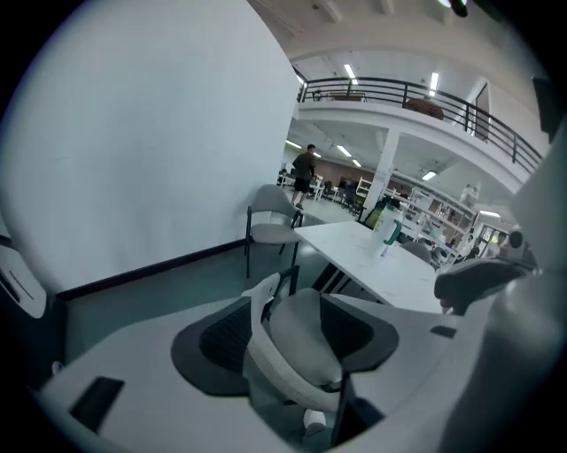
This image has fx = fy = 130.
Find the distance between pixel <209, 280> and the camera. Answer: approx. 1.04 m
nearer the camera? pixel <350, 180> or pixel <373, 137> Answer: pixel <373, 137>
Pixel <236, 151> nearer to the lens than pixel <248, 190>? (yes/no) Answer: yes
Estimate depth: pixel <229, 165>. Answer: approx. 1.07 m
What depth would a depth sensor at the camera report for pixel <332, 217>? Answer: approx. 3.82 m
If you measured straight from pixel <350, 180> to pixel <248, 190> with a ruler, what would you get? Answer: approx. 5.42 m
